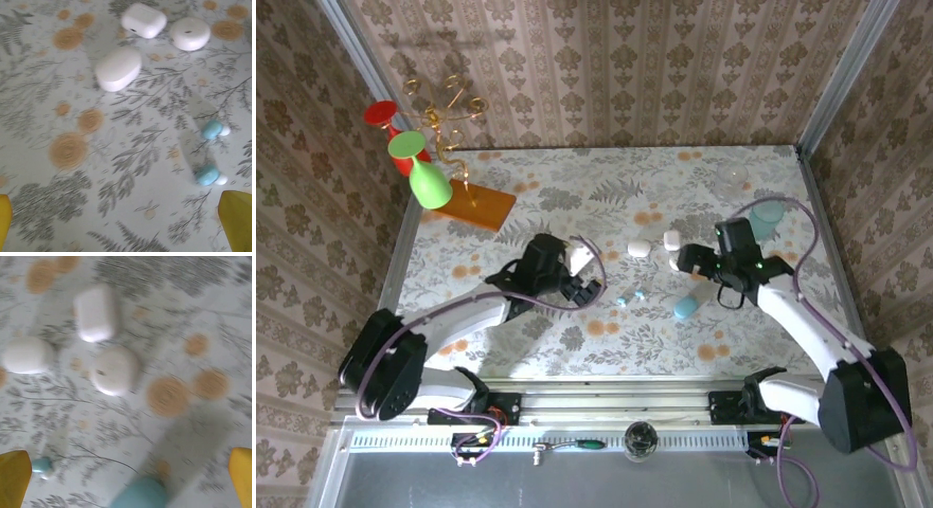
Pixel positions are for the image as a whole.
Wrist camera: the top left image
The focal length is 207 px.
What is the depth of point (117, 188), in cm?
20.1
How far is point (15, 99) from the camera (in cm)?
26.1
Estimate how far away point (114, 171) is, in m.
0.209
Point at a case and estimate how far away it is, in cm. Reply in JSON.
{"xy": [144, 20], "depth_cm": 27.0}
